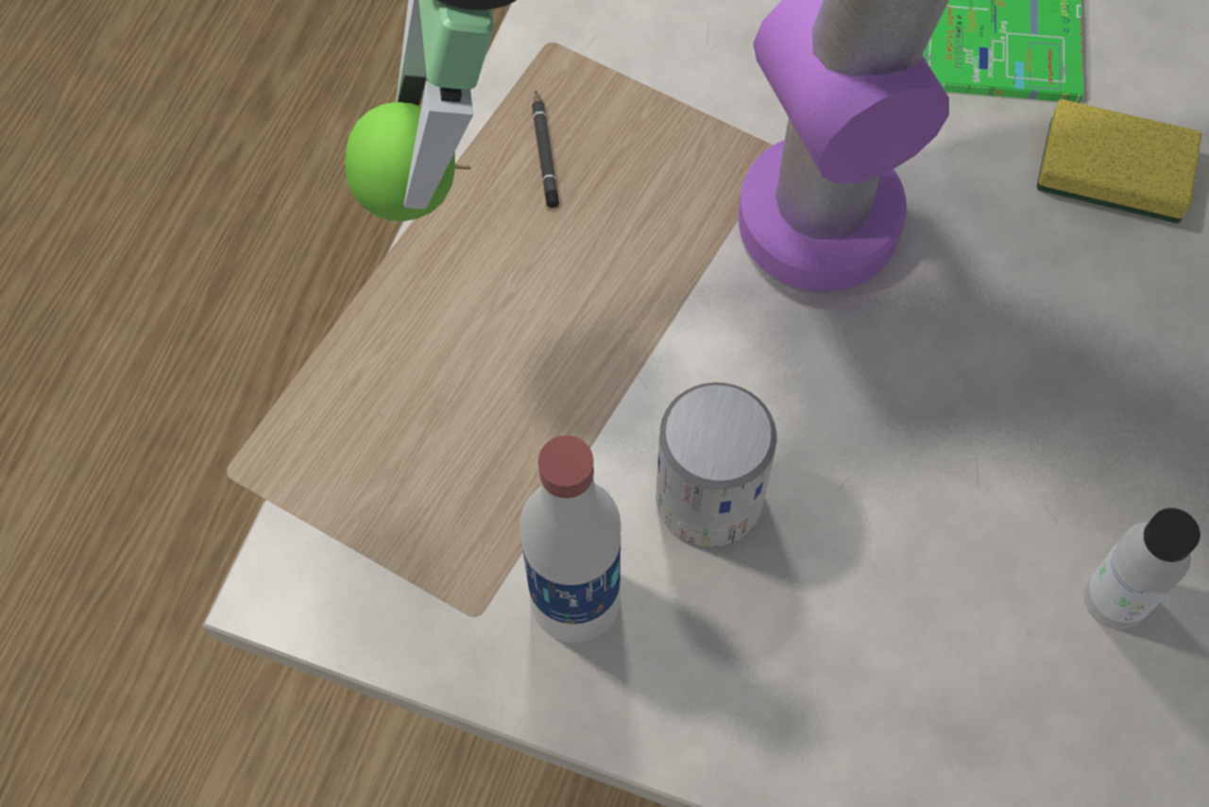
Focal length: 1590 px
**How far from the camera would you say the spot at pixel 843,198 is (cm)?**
109.7 cm

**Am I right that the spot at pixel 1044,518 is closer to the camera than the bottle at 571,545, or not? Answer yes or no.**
no

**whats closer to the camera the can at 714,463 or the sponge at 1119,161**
the can

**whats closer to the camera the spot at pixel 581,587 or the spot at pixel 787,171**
the spot at pixel 581,587

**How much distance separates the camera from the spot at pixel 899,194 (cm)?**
116.1 cm

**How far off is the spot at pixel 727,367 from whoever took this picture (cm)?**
114.0 cm

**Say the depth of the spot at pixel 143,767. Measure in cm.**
189.5 cm

